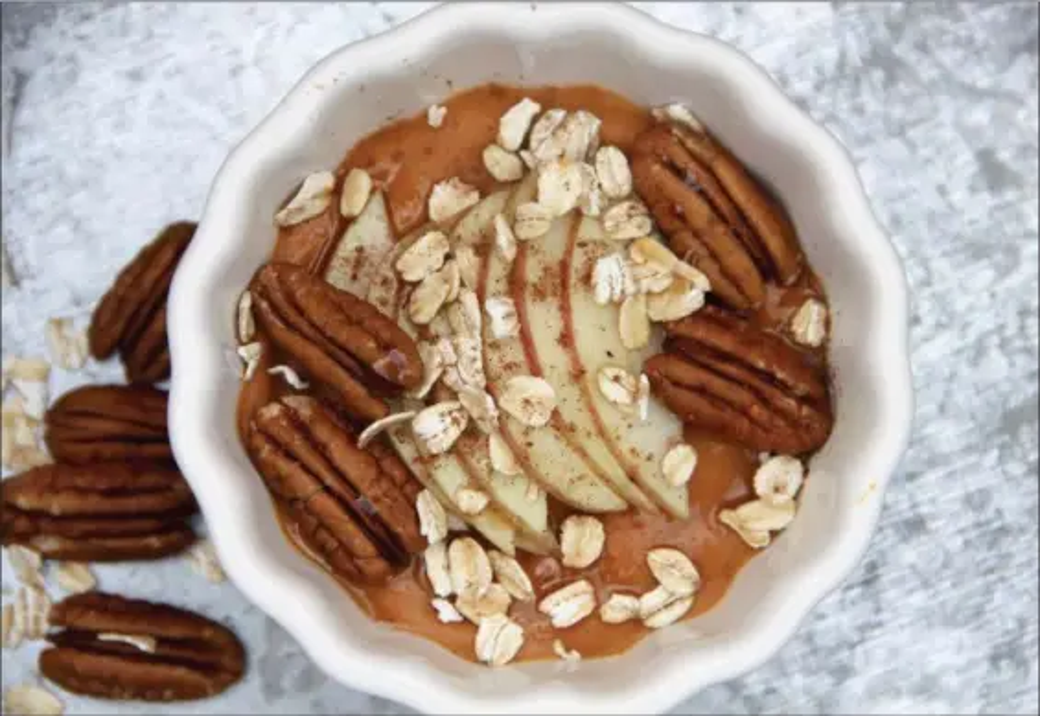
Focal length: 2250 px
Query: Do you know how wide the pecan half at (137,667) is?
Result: Just about 0.7 inches.
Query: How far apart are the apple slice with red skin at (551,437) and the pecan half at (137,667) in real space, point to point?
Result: I'd say 3.7 inches.
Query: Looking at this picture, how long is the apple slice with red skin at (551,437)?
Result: Maybe 2.0 inches.
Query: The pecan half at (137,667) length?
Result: Around 1.4 inches long.
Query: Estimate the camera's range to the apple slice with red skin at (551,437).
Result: About 14.5 inches.
